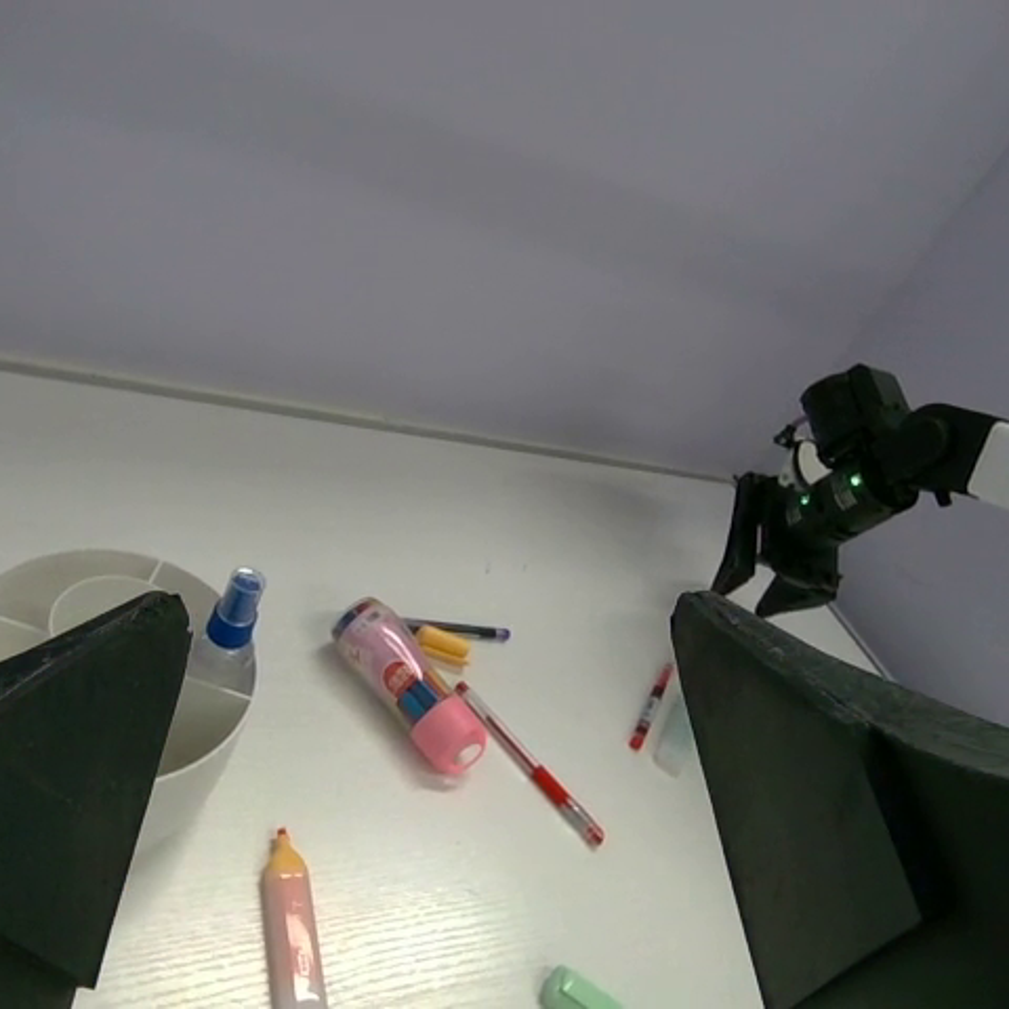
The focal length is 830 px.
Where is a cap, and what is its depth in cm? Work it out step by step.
Position in the image: (450, 734)
Edges: (427, 756), (476, 716)
Apparent span = √((476 − 427)² + (756 − 716)²) = 63 px
Physical span ≈ 4.1 cm
Distance from the camera = focal length × physical span ÷ apparent span = 830 × 4.1 ÷ 63 = 54.0 cm
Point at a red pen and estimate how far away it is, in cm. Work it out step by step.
Position in the image: (541, 776)
Edges: (459, 684), (600, 843)
Apparent span = √((600 − 459)² + (843 − 684)²) = 213 px
Physical span ≈ 14.6 cm
Distance from the camera = focal length × physical span ÷ apparent span = 830 × 14.6 ÷ 213 = 56.9 cm
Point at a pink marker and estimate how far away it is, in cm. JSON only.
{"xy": [289, 902], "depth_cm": 43.0}
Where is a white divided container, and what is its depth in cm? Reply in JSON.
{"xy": [198, 730], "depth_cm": 40.9}
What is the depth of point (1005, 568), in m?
0.83
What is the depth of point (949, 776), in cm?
6.7
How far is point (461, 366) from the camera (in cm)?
86.6
